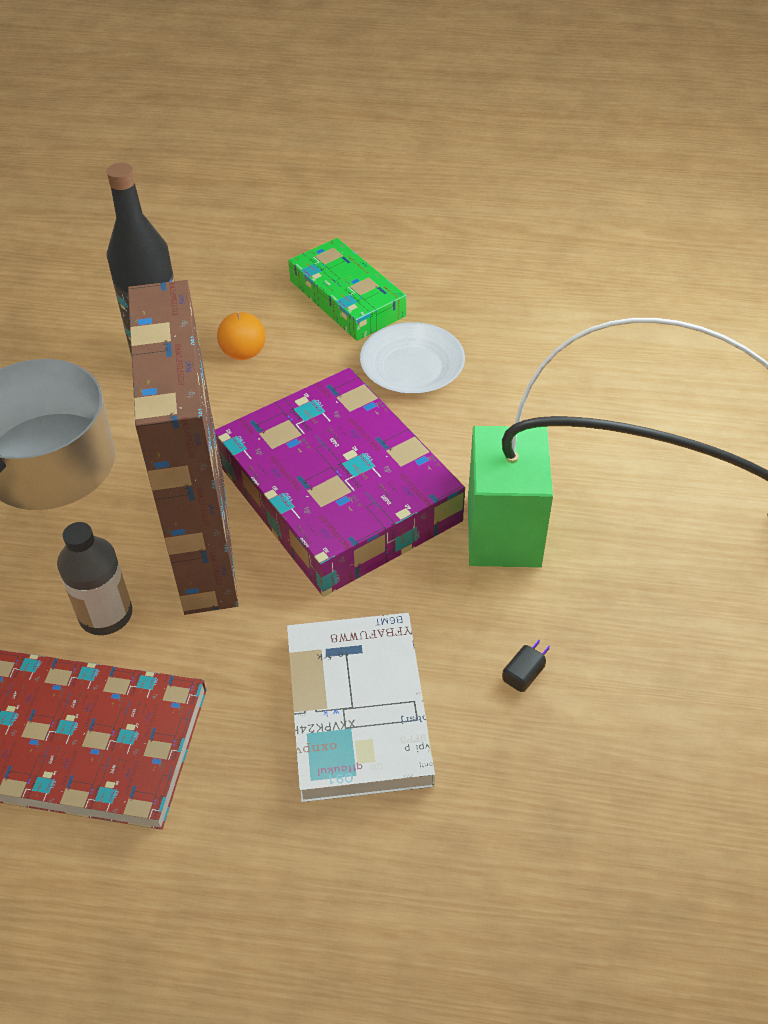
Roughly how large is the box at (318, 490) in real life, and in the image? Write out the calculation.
Real span ≈ 20.8 cm
Edges: (270, 529), (404, 424)
Span in the image = √((404 − 270)² + (529 − 424)²) = 170 px
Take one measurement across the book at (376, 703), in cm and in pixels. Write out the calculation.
Real span ≈ 13.3 cm
Edges: (294, 713), (422, 699)
Span in the image = √((422 − 294)² + (713 − 699)²) = 129 px
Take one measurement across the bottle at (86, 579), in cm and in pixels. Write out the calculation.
Real span ≈ 6.0 cm
Edges: (65, 587), (120, 568)
Span in the image = √((120 − 65)² + (587 − 568)²) = 58 px
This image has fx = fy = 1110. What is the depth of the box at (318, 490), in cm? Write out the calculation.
Distance from the camera = focal length × real span ÷ span in the image = 1110 × 20.8 ÷ 170 = 135.8 cm
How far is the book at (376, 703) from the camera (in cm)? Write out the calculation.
Distance from the camera = focal length × real span ÷ span in the image = 1110 × 13.3 ÷ 129 = 114.4 cm
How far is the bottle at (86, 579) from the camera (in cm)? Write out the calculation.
Distance from the camera = focal length × real span ÷ span in the image = 1110 × 6.0 ÷ 58 = 114.8 cm
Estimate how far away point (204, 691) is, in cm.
119.1
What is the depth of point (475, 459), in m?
1.228
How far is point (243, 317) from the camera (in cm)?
149.3
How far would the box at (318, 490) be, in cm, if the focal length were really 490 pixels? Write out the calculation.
Distance from the camera = focal length × real span ÷ span in the image = 490 × 20.8 ÷ 170 = 60.0 cm
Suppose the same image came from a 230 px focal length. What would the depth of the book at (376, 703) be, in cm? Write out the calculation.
Distance from the camera = focal length × real span ÷ span in the image = 230 × 13.3 ÷ 129 = 23.7 cm
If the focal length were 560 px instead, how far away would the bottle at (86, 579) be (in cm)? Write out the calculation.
Distance from the camera = focal length × real span ÷ span in the image = 560 × 6.0 ÷ 58 = 57.9 cm
